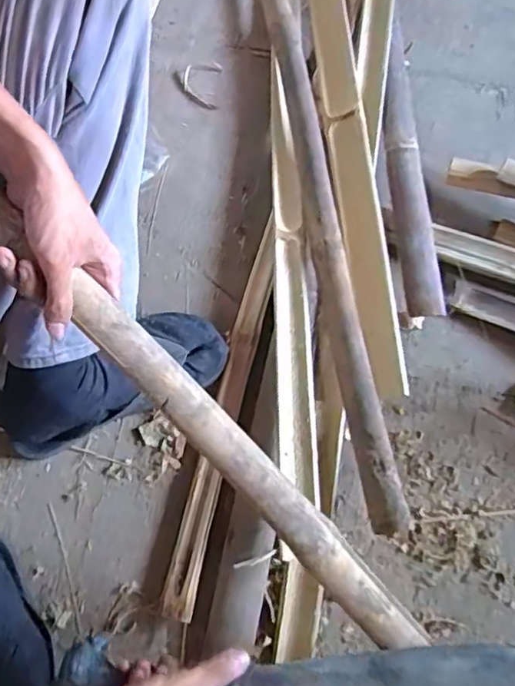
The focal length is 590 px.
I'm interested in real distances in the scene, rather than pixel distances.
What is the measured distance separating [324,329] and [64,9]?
0.402 metres

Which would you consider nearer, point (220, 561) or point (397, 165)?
point (220, 561)

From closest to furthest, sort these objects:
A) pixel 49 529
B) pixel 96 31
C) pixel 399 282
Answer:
pixel 96 31 < pixel 49 529 < pixel 399 282

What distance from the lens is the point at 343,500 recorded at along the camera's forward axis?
63.1cm

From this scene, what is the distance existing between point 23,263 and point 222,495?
1.076 ft

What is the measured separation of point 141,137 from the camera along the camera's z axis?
48.4 cm

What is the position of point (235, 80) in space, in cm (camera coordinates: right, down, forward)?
(-3.3, -34.6, 74.7)

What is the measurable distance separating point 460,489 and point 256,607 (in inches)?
9.34

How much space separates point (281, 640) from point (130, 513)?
18.3 centimetres

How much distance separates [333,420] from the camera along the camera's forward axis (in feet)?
2.045

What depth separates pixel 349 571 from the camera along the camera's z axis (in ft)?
1.533

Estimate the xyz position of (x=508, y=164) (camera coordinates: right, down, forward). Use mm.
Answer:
(267, -200, 685)

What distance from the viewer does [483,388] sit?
0.677 m

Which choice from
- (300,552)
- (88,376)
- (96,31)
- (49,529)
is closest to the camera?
(96,31)

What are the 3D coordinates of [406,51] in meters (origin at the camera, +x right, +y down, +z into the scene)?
(0.180, -0.370, 0.753)

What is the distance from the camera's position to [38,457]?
60.0 centimetres

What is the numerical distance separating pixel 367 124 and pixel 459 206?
5.69 inches

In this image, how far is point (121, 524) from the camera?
602 mm

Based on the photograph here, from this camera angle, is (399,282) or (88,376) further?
(399,282)

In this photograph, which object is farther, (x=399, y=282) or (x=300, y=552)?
(x=399, y=282)

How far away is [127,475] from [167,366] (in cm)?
23.8

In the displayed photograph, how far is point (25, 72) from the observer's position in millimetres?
390

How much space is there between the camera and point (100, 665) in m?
0.429
